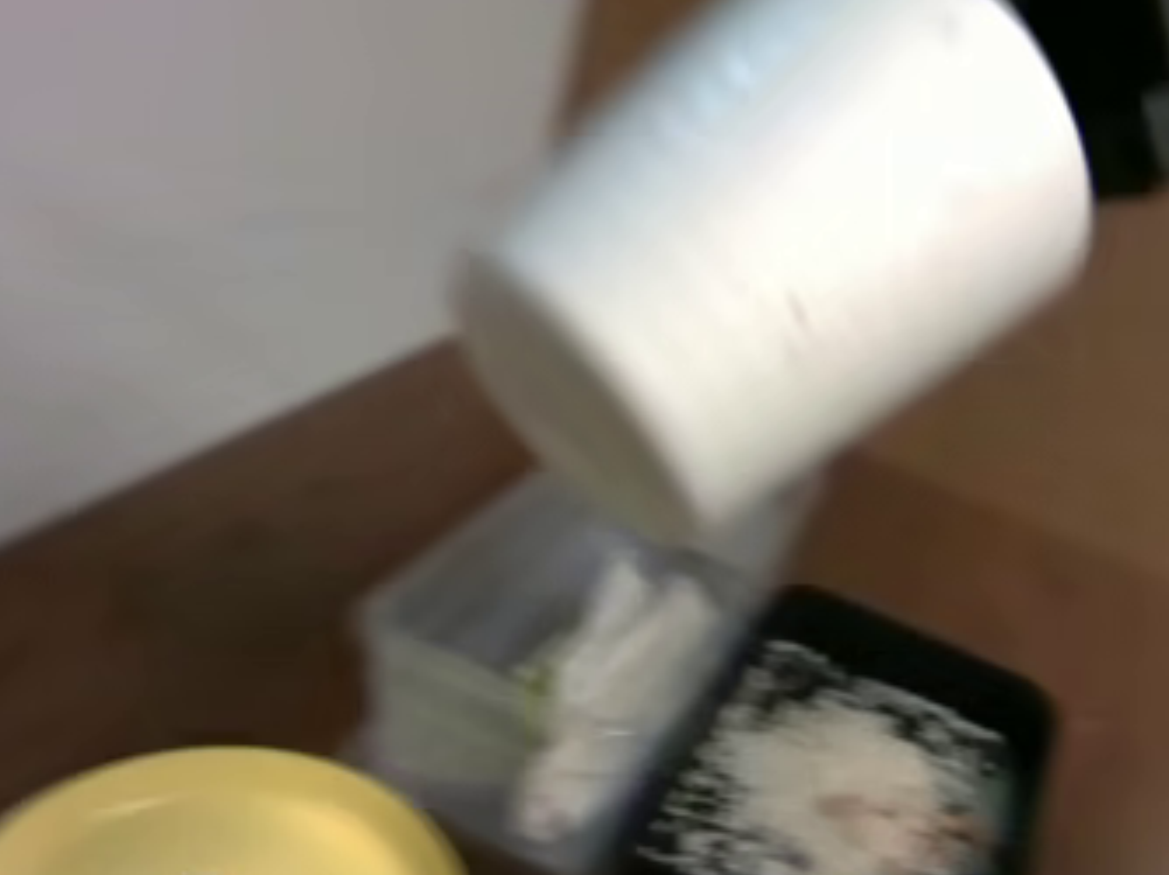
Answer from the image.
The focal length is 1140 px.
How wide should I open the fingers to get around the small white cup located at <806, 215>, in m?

0.067 m

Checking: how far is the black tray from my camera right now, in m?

0.720 m

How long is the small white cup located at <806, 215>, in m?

0.105 m

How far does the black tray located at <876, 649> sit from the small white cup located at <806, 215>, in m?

0.571 m

